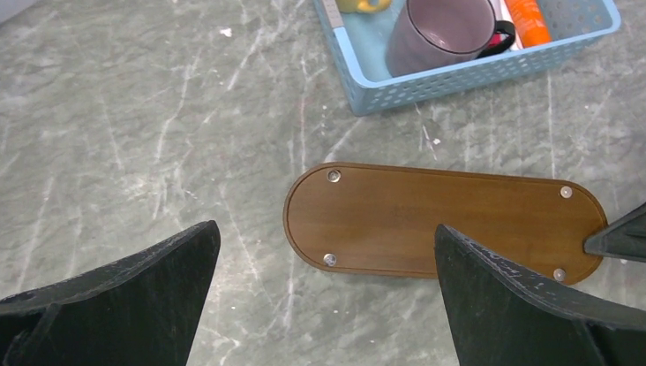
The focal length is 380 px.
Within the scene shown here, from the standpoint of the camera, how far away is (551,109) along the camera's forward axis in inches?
17.27

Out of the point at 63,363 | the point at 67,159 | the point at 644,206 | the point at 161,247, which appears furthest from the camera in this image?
the point at 67,159

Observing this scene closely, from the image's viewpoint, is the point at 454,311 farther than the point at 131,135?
No

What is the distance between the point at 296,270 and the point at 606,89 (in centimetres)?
43.6

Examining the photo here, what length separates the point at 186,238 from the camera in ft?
0.402

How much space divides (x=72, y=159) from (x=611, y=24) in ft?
1.818

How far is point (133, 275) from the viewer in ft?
0.304

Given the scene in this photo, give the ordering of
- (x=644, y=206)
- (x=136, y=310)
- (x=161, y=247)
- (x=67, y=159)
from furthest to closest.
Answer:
1. (x=67, y=159)
2. (x=644, y=206)
3. (x=161, y=247)
4. (x=136, y=310)

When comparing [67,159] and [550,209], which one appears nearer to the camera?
[550,209]

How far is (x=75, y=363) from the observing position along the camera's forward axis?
0.072m

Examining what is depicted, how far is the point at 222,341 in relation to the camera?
1.133ft

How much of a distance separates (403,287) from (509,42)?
27.0 cm

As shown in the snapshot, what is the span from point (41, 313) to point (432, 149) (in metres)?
0.389

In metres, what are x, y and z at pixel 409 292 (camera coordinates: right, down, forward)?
(0.086, 0.108, 0.371)

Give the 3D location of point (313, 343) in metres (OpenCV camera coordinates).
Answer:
(-0.008, 0.149, 0.352)

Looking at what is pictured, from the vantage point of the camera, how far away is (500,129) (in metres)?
0.425

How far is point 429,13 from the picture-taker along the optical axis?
390mm

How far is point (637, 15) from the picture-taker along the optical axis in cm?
48.9

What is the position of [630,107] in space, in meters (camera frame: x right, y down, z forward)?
(0.381, -0.094, 0.451)

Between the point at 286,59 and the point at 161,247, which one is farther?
the point at 286,59

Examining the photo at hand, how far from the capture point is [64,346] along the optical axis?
69mm

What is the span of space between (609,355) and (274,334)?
33.2 cm

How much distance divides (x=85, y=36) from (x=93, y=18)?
0.023 meters
